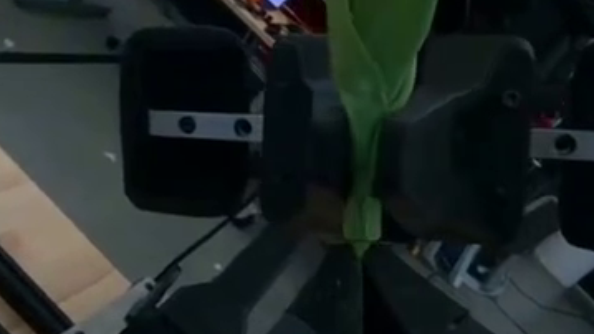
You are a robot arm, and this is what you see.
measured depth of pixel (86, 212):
189 cm
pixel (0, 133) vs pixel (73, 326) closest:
pixel (73, 326)
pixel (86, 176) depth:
204 cm
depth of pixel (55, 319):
48 cm
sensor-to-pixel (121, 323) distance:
52 cm
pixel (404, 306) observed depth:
8 cm
